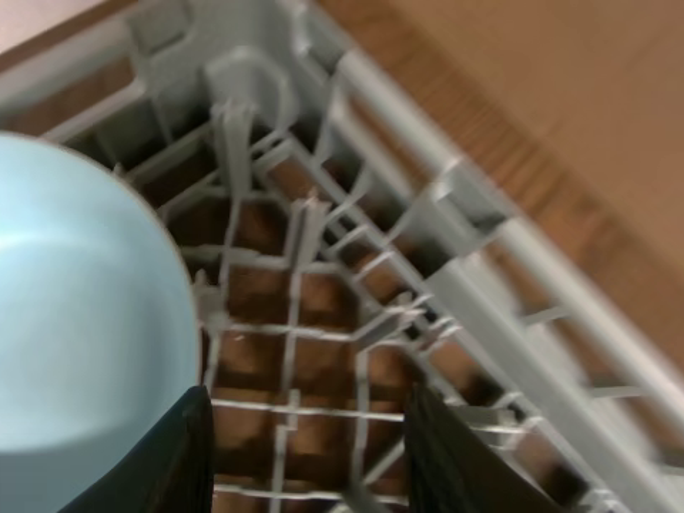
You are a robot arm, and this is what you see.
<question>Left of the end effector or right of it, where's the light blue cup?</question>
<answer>Left.</answer>
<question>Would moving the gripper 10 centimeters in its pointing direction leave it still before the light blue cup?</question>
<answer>No.</answer>
